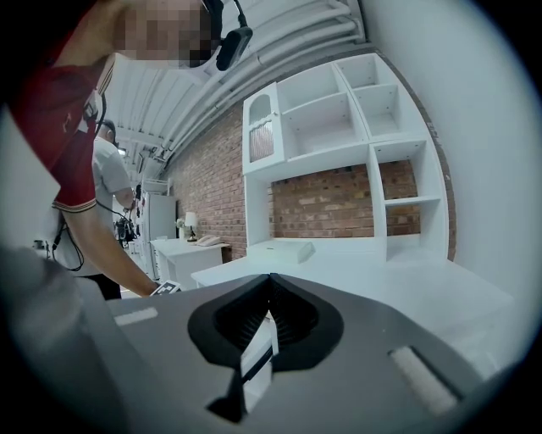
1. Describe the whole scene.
The fisheye view shows a room with white furniture, including a desk topped by open shelves and a small cabinet door, against a brick wall. A person in a red short-sleeved shirt leans in at the left, with someone in a white top behind them. White pipes run along the ceiling, and a dark gripper part fills the bottom of the view.
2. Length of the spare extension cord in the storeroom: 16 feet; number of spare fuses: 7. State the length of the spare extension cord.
16 feet
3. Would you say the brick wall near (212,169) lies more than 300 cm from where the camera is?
no
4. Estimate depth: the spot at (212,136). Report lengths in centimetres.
164.7 cm
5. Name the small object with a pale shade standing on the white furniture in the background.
It is a table lamp.
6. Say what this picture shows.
A wide-angle view from a gripper shows a white desk with a shelved hutch in a room with a brick wall, with people standing on the left.
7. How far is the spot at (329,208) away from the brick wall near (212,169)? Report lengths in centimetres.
152.1 cm
